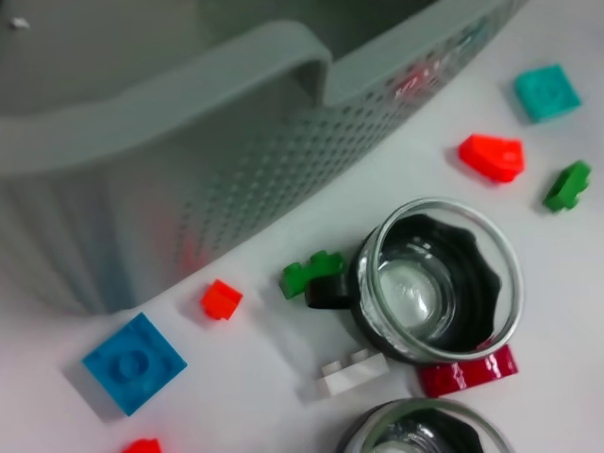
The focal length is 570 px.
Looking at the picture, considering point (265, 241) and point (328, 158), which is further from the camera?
point (265, 241)

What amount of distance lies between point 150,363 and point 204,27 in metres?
0.186

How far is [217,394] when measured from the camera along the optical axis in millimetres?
265

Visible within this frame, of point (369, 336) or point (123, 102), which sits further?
point (369, 336)

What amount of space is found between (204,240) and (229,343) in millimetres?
74

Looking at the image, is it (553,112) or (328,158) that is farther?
(553,112)

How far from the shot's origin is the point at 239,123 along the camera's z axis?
0.131 m

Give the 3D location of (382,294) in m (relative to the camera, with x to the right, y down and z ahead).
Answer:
(0.038, 0.028, 0.251)

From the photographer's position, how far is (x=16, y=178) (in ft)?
0.278

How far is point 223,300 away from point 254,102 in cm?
15.6

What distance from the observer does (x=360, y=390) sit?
28.1cm

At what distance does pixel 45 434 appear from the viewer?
244 mm

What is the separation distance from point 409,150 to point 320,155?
0.129 metres

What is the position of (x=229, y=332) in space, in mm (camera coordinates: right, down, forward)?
(-32, 49, 275)

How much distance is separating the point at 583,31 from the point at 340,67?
33.2 centimetres

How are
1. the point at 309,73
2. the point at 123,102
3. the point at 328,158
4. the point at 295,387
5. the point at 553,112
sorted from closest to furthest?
the point at 123,102 < the point at 309,73 < the point at 328,158 < the point at 295,387 < the point at 553,112

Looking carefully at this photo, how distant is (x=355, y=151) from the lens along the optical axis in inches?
10.44

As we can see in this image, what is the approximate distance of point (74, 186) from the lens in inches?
4.30

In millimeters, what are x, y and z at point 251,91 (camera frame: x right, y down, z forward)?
(-7, -24, 97)

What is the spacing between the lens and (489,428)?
0.829ft

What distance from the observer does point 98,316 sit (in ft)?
0.864

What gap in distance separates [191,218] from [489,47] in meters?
0.275

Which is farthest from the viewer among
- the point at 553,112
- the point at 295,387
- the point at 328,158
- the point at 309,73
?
the point at 553,112
